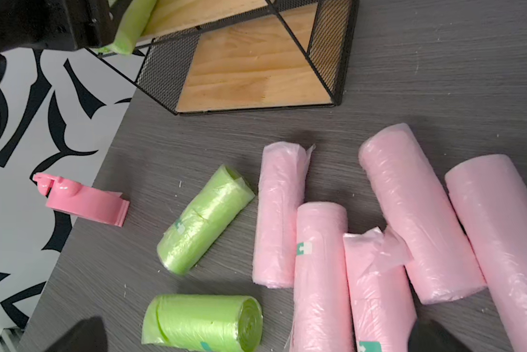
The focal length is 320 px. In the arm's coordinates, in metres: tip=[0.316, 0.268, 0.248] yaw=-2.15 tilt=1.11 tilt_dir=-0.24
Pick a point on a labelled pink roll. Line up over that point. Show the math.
Labelled pink roll: at (381, 324)
Where the gripper would land: (423, 351)
Gap right in the picture ≈ -0.016 m
Gap up in the picture ≈ 0.016 m
Picture right, in the arm's axes = (cos(yaw), sin(yaw)) = (cos(-2.15), sin(-2.15)) = (-0.547, -0.837)
Picture up, in the arm's axes = (-sin(yaw), cos(yaw)) = (0.837, -0.547)
Move = gap right * picture right + gap up * picture up = -0.016 * (-0.547, -0.837) + 0.016 * (0.837, -0.547) = (0.022, 0.005) m
Goal = tip + move = (0.316, 0.268) + (0.022, 0.005) = (0.338, 0.273) m
Length of the move = sqrt(0.022^2 + 0.005^2) = 0.023 m
Already lined up (within 0.02 m)? 0.023 >= 0.02, so no
